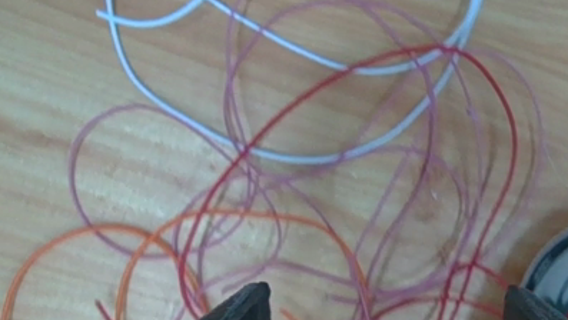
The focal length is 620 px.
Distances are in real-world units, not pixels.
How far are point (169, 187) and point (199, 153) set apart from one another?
0.73 inches

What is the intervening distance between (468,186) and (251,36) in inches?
4.30

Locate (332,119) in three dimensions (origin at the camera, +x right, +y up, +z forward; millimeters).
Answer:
(21, 17, 259)

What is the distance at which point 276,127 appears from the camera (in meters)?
0.260

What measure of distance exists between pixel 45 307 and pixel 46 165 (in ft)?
0.192

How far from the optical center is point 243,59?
0.260 meters

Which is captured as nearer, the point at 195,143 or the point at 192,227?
the point at 192,227

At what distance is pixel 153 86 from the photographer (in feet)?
0.859

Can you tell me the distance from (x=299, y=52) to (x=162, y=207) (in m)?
0.085

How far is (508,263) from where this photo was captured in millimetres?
259

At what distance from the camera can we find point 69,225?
0.869 ft

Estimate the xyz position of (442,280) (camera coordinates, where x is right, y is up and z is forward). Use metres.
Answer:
(0.069, -0.053, 0.260)

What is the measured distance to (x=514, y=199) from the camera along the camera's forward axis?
25.8cm

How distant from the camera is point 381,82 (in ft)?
0.847

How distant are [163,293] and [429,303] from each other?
0.113m

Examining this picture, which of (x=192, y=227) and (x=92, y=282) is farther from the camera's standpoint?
(x=92, y=282)

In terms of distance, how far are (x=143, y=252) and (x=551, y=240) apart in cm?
17.0

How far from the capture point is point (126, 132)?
0.263 m

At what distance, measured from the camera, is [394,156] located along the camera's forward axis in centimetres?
25.9

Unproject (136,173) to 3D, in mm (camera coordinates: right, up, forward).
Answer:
(-58, -6, 263)
